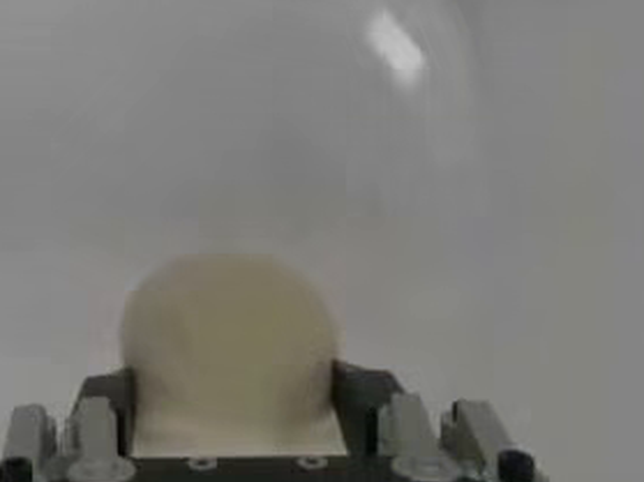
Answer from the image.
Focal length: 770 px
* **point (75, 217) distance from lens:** 12 inches
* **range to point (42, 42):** 12 inches
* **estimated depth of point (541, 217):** 17 inches
